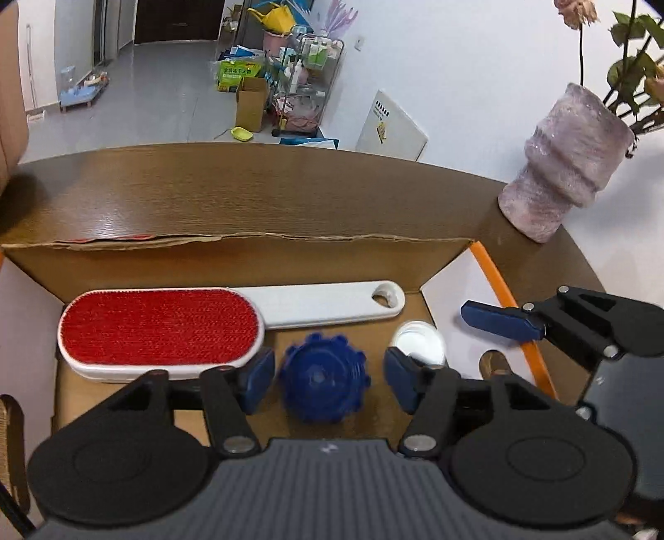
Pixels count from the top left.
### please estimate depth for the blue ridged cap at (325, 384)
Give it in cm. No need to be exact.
Its depth is about 17 cm.

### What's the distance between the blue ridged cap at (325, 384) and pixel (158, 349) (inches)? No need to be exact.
Close to 4 in.

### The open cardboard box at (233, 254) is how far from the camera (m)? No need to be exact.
Approximately 0.17 m.

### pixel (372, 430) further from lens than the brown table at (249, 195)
no

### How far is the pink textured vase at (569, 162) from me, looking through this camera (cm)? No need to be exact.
29 cm or so.

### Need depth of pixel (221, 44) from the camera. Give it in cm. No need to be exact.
Approximately 272 cm.

